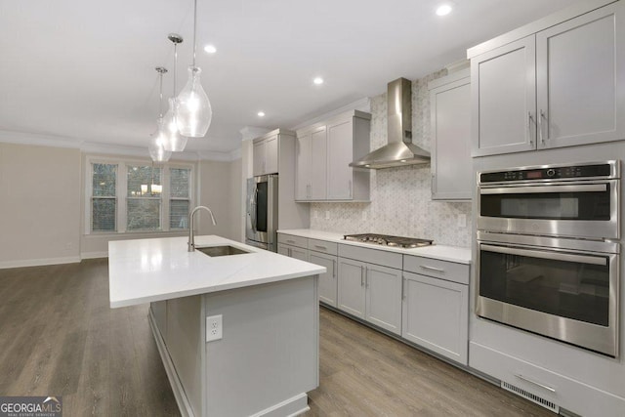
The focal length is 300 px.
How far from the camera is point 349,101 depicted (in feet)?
13.3

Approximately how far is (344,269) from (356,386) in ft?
4.51

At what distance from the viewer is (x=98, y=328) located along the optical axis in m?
3.17

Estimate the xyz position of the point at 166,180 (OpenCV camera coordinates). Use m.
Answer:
(-3.78, -0.73, 7.78)

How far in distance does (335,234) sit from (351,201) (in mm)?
555

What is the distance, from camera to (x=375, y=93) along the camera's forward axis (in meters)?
3.74

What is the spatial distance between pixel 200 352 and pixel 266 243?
3.16 meters

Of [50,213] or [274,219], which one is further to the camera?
[50,213]

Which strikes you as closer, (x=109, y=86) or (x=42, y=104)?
(x=109, y=86)

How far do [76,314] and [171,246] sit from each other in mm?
1868

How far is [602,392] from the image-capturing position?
1662mm

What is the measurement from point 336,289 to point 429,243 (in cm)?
119

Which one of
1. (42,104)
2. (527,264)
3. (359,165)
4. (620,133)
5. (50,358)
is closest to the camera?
(620,133)

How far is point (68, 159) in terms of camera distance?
6.45 m

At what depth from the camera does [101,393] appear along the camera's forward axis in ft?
6.79

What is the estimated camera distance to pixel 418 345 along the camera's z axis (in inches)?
104

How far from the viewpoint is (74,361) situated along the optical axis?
2.47 meters

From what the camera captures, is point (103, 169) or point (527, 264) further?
point (103, 169)

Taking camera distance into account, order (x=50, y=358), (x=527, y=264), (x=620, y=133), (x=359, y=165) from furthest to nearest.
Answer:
(x=359, y=165)
(x=50, y=358)
(x=527, y=264)
(x=620, y=133)

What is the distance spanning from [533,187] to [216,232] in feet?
25.4

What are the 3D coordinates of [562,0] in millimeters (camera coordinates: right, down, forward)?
(1687, -1406, 2033)

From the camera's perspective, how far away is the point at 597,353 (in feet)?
5.50

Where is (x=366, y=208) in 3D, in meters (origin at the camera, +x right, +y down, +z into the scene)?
(0.72, 0.00, 3.99)
